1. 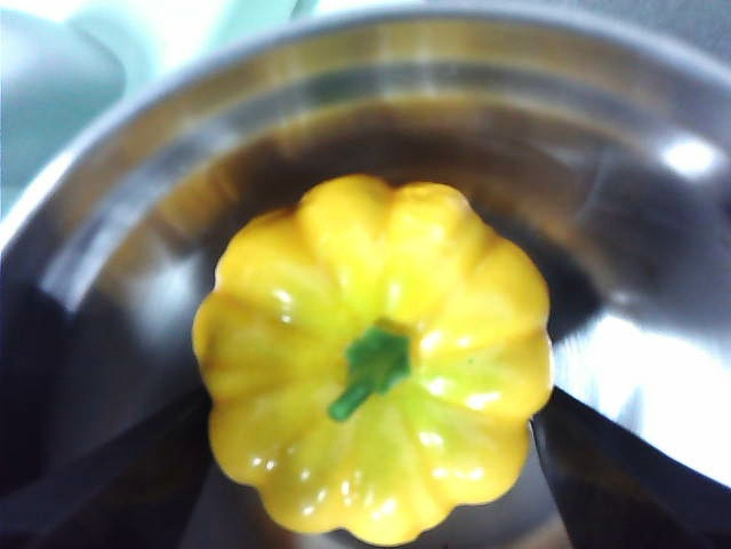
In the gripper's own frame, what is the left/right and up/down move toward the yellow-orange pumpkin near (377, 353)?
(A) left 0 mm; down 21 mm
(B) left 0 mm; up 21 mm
(B) left 0 mm; up 21 mm
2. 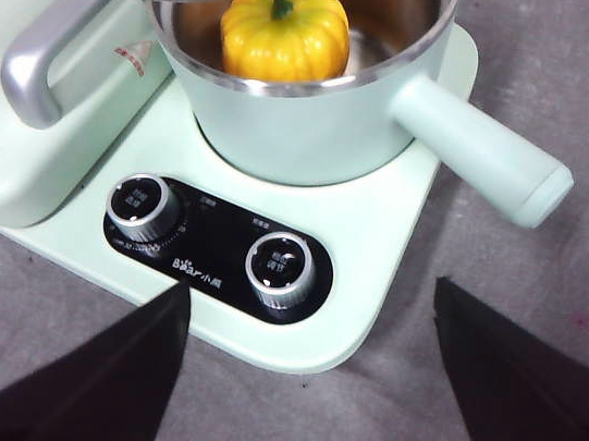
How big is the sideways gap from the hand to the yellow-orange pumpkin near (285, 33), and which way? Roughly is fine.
Left 15 mm.
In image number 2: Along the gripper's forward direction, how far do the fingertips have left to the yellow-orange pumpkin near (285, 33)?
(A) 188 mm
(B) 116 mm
(A) 188 mm
